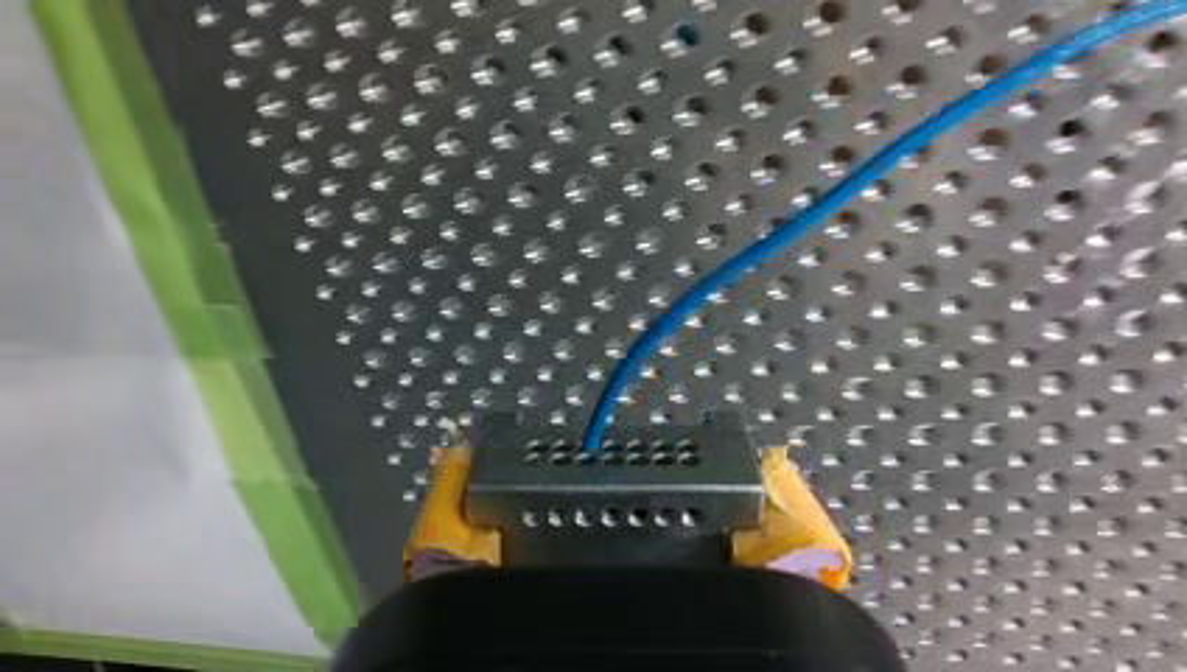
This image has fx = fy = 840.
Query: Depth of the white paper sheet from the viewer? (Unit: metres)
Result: ~0.441 m
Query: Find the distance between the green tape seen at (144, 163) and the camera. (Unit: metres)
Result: ~0.312 m
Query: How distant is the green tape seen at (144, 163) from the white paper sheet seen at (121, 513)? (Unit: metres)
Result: ~0.215 m
